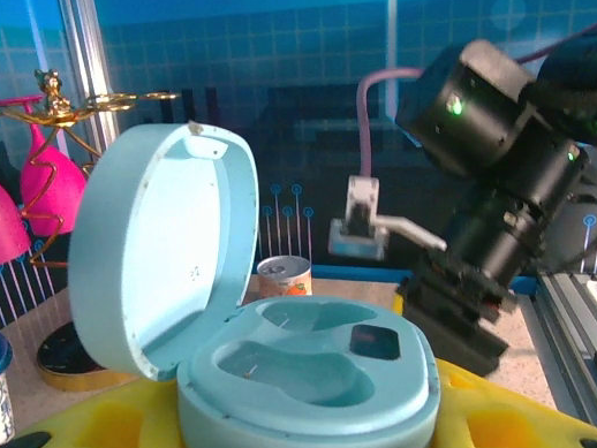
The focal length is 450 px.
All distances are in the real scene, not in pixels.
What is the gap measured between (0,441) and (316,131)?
548 millimetres

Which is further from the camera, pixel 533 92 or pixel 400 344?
pixel 533 92

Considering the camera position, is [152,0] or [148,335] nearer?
[148,335]

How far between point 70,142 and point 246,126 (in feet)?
0.97

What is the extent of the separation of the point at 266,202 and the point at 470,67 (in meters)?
0.54

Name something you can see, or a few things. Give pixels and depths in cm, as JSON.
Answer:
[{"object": "charging case", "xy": [305, 410], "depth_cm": 5.3}]

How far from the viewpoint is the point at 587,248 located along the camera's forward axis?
652 millimetres

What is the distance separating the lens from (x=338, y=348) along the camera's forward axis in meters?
0.07

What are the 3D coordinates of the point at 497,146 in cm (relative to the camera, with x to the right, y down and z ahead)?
(12.1, -4.7, 26.9)

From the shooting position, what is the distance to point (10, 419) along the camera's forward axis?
0.42m

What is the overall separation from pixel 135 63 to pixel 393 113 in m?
0.44

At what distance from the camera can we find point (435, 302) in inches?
10.09

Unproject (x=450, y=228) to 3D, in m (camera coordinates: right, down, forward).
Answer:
(0.103, 0.003, 0.304)

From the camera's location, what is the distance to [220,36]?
69.9 cm

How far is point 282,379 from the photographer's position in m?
0.06

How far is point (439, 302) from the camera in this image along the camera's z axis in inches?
10.10

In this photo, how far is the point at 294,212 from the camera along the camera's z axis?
767 mm
